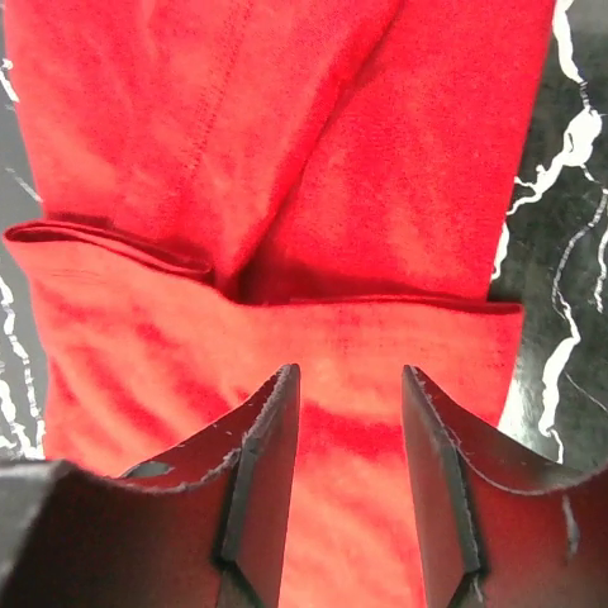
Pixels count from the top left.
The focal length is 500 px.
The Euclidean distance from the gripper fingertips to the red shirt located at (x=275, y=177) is 4 inches.
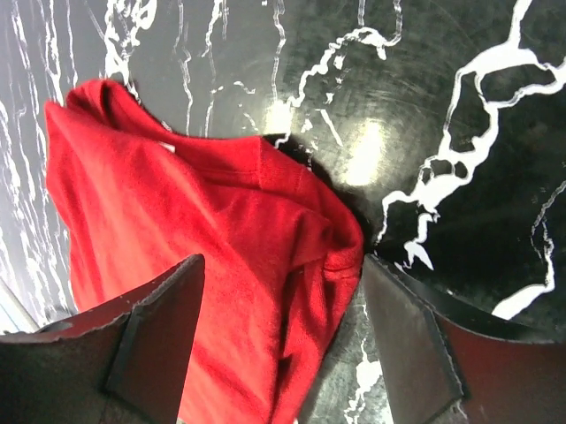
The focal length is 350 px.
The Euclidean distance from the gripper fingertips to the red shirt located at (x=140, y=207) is 4 inches.
